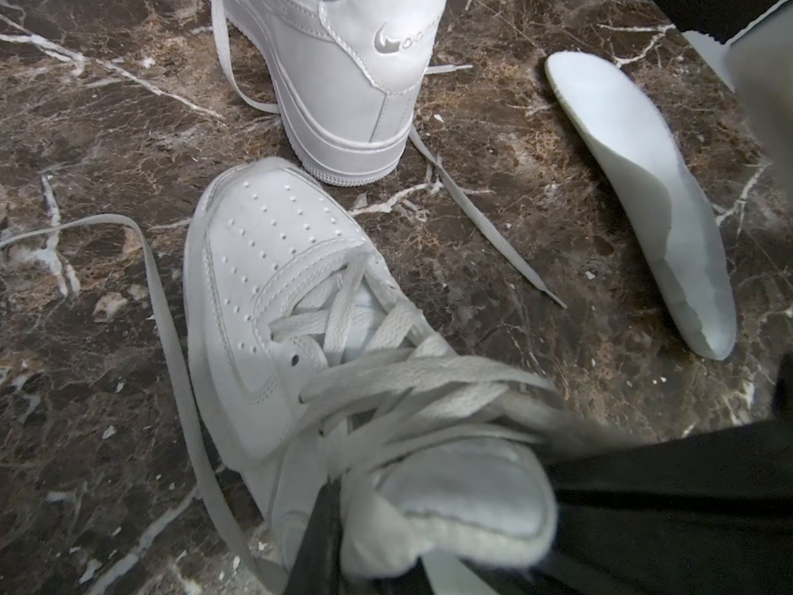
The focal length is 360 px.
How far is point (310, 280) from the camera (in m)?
0.139
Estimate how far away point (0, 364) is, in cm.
16.6
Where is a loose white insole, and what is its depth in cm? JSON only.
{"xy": [646, 200], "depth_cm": 24.9}
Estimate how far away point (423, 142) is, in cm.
26.7
